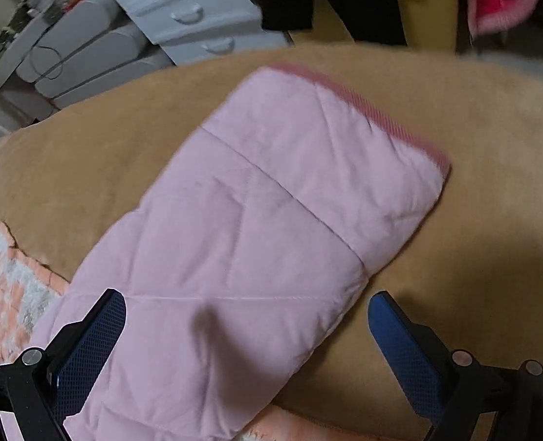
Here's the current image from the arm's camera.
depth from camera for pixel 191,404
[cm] 12.0 cm
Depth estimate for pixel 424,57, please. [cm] 16.5 cm
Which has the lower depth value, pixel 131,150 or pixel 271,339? pixel 271,339
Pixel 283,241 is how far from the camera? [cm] 13.1 cm
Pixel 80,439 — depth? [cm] 13.8 cm
